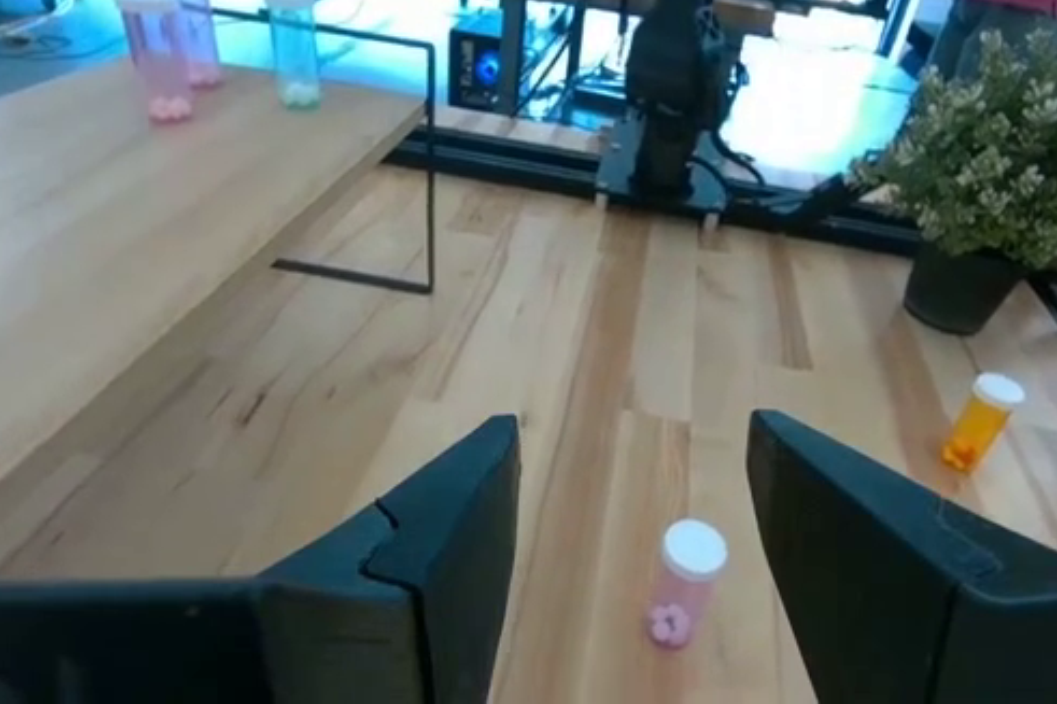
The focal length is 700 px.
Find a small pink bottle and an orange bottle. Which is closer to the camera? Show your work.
Small pink bottle: pixel (694, 543), depth ≈ 28.9 cm
Orange bottle: pixel (995, 399), depth ≈ 40.6 cm
Compare the depths: 28.9 < 40.6
Answer: small pink bottle
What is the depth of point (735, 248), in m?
0.65
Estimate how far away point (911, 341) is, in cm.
55.2
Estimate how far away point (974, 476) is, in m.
0.43
